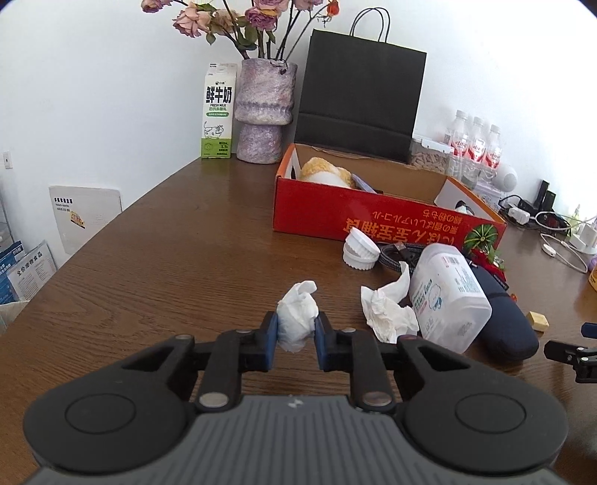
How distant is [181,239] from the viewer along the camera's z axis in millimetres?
308

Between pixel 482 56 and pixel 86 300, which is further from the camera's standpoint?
pixel 482 56

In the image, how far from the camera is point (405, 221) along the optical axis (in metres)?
0.322

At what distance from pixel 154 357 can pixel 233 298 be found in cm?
16.0

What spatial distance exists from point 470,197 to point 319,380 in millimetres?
416

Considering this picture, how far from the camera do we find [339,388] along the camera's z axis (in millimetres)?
173

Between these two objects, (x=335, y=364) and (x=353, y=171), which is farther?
(x=353, y=171)

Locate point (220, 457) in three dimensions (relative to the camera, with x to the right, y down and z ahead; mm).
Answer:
(-14, 39, 40)

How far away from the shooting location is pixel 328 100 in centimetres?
52.7

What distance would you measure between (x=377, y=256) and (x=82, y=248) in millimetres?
349

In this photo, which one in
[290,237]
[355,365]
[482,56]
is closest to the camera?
[355,365]

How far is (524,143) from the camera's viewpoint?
0.591 meters

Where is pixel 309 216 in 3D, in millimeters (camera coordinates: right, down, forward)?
(16, -39, 330)

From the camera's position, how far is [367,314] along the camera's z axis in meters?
0.223

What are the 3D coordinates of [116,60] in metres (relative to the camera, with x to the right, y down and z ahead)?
(-0.538, -0.567, 0.557)

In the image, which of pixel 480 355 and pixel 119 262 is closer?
pixel 480 355

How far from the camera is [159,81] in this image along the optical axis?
23.72 inches

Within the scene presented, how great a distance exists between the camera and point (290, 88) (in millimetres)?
531

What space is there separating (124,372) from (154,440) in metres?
0.030

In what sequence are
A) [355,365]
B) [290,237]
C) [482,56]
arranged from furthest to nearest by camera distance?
[482,56] > [290,237] > [355,365]

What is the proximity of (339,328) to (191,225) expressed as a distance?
225 millimetres

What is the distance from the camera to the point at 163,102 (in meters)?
0.635

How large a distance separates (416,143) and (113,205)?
94.2 centimetres
